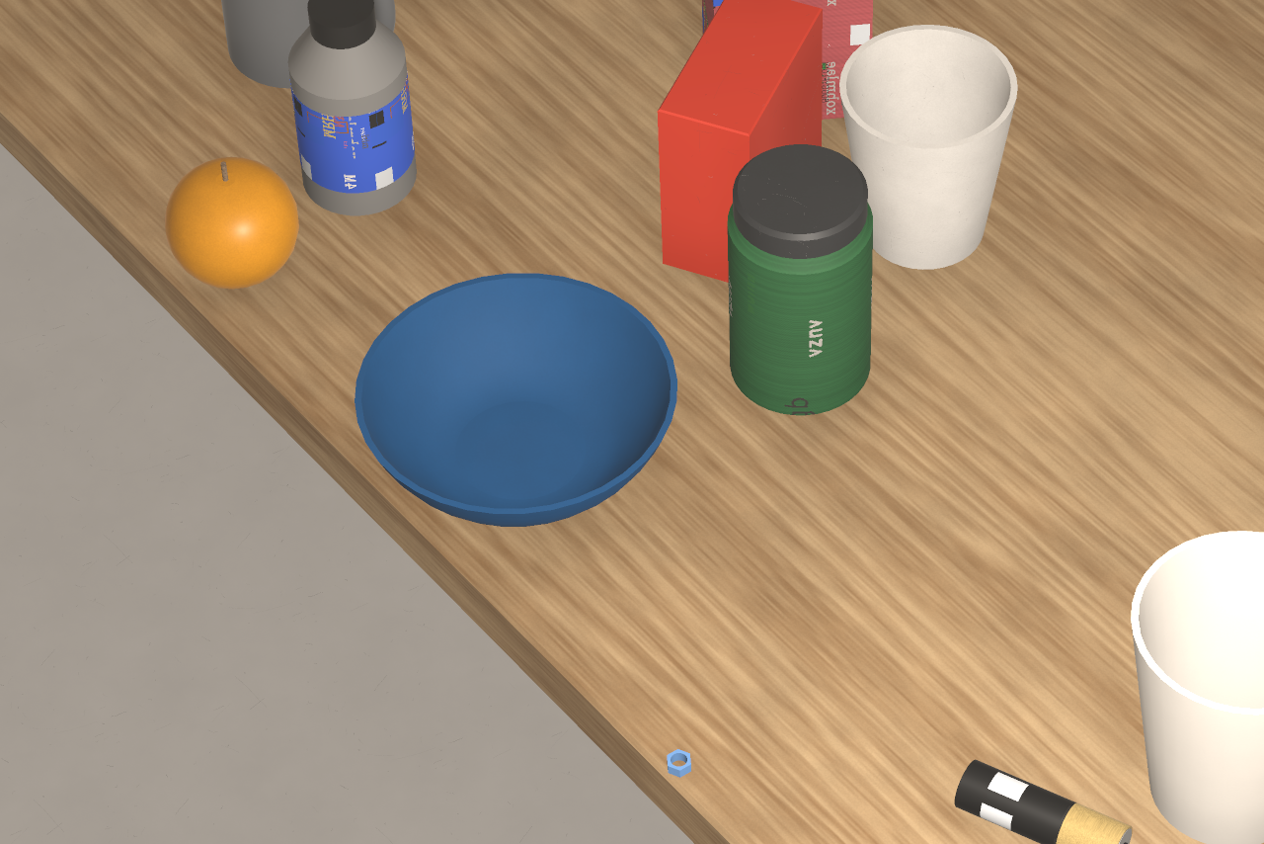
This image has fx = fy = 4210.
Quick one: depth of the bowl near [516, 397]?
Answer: I'd estimate 1.87 m.
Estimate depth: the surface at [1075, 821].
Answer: 1.69 m.
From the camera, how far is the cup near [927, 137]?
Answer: Looks like 1.93 m.
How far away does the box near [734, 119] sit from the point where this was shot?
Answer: Approximately 1.85 m.
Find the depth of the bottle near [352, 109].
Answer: Close to 1.90 m.
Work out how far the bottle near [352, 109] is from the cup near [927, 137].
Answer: About 0.26 m apart.
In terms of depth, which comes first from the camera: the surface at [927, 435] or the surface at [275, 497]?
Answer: The surface at [927, 435] is nearer.
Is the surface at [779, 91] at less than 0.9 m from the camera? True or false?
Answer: false
